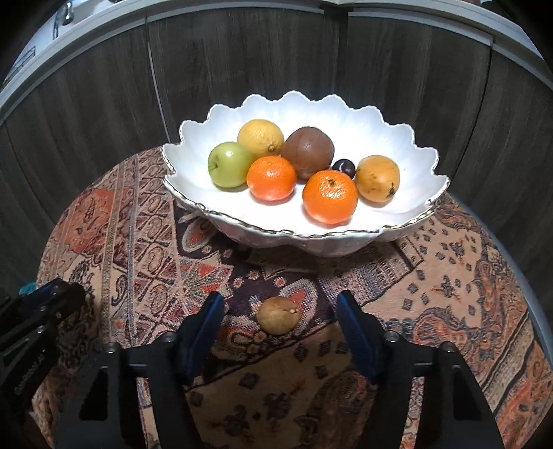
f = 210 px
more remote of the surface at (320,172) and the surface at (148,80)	The surface at (148,80)
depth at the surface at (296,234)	11.3cm
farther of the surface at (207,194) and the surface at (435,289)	The surface at (207,194)
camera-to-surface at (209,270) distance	16.6cm
